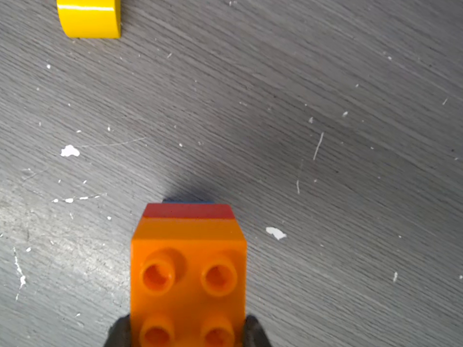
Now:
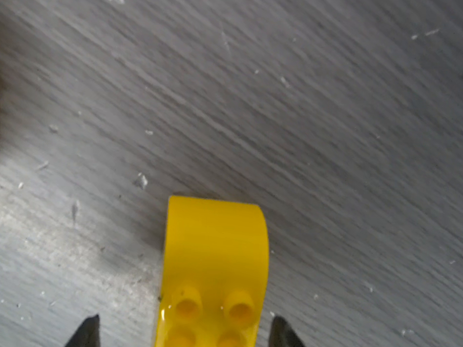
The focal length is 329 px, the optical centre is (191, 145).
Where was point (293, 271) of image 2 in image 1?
out of view
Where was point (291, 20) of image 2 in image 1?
out of view
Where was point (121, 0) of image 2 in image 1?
out of view
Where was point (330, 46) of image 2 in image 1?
out of view
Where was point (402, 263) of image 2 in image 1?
out of view
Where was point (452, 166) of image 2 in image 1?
out of view
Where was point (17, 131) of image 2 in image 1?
out of view
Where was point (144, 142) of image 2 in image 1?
out of view
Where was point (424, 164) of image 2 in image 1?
out of view
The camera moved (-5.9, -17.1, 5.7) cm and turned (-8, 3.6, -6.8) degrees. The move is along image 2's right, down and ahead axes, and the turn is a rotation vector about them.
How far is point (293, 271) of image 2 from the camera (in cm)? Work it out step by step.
Same point in image 1: out of view, so can't triangulate
Estimated depth ≈ 11.8 cm
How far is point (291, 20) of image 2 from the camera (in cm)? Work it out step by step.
Same point in image 1: out of view, so can't triangulate
Estimated depth ≈ 10.1 cm
